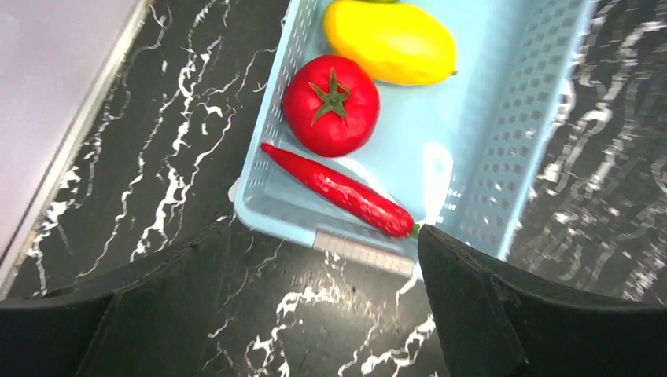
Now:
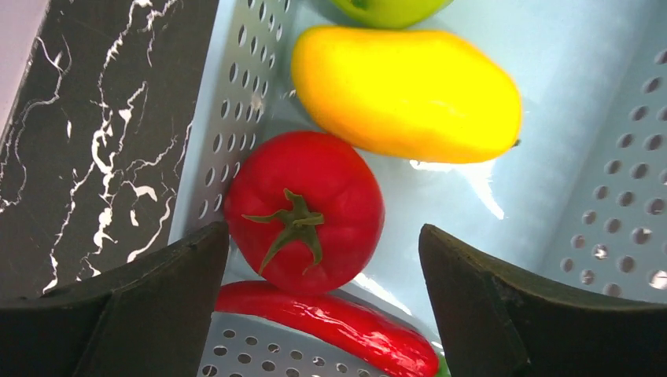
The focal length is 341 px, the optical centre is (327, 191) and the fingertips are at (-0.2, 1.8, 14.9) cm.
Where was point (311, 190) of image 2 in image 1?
[340, 82]
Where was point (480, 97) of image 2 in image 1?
[431, 40]
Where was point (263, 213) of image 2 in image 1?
[311, 96]
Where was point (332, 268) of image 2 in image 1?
[349, 133]
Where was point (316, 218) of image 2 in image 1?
[343, 96]
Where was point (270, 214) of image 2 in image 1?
[316, 95]
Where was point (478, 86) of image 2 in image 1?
[430, 33]
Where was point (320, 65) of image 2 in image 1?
[344, 17]
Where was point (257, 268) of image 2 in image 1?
[305, 130]
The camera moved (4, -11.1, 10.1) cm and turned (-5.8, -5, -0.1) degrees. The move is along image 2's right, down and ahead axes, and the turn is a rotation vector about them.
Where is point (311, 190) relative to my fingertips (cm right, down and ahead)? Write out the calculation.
In image 1: (340, 82)
Lens distortion: small
Corrected for the turn = (340, 82) rotated by (5.8, 5, 0.1) degrees = (371, 42)
Disparity in y = 42 − 190 = -148 px
Pixels from centre = 42 − 191 = -149 px
Depth = (focal length × move down − pixels from centre × move ahead) / disparity = (341 × (-11.1) − (-149) × 10.1) / (-148) = (-3785.1 − (-1504.9)) / (-148) = -2280.2 / (-148) = 15.4 cm
Right of the camera = (x − centre x) × depth / focal length = (311 − 327) × 15.4 / 341 = -0.7 cm
Down from the camera = (y − centre y) × depth / focal length = (190 − 191) × 15.4 / 341 = 0.0 cm
Offset = (right, down, depth) − fingertips = (-0.7, 0.0, 15.4) − (-0.2, 1.8, 14.9) = (-0.5, -1.8, 0.5) cm
Is that point where the fingertips would close? no
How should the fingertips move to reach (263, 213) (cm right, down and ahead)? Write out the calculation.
In image 1: (311, 96)
Lens distortion: small
Corrected for the turn = (311, 96) rotated by (5.8, 5, 0.1) degrees = (341, 58)
Disparity in y = 58 − 213 = -155 px
Pixels from centre = 58 − 191 = -133 px
Depth = (focal length × move down − pixels from centre × move ahead) / disparity = (341 × (-11.1) − (-133) × 10.1) / (-155) = (-3785.1 − (-1343.3)) / (-155) = -2441.8 / (-155) = 15.8 cm
Right of the camera = (x − centre x) × depth / focal length = (263 − 327) × 15.8 / 341 = -3.0 cm
Down from the camera = (y − centre y) × depth / focal length = (213 − 191) × 15.8 / 341 = 1.0 cm
Offset = (right, down, depth) − fingertips = (-3.0, 1.0, 15.8) − (-0.2, 1.8, 14.9) = (-2.8, -0.8, 0.9) cm
Is that point where the fingertips would close? maybe
